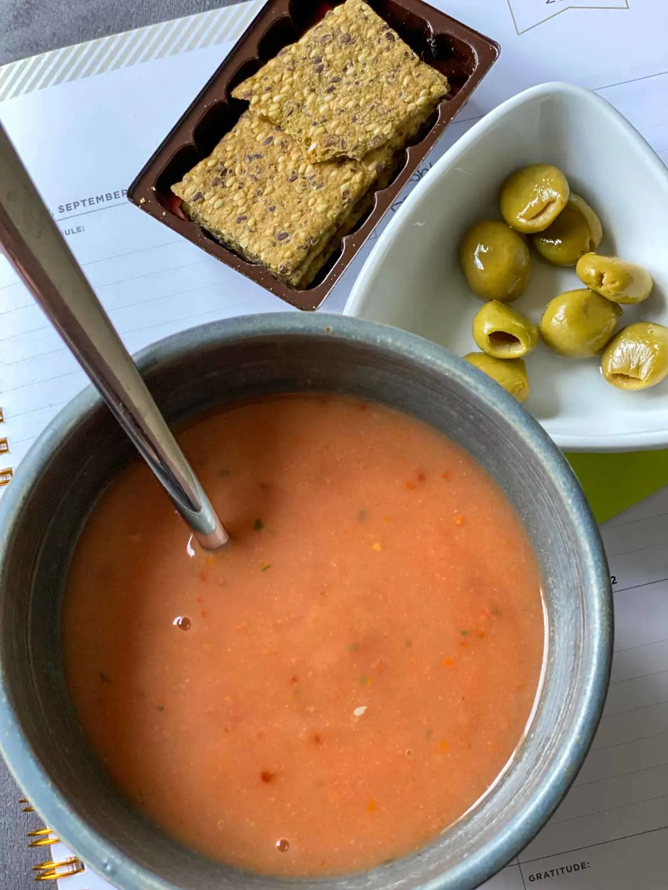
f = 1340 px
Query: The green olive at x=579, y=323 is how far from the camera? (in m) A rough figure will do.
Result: About 0.39 m
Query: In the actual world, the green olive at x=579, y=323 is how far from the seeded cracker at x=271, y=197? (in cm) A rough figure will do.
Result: About 10 cm
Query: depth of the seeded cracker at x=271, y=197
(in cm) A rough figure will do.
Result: About 40 cm
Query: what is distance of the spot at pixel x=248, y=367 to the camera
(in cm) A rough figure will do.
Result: About 33 cm
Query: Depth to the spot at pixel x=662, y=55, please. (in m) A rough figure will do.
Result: About 0.42 m
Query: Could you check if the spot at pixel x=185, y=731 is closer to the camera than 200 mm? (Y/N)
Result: N
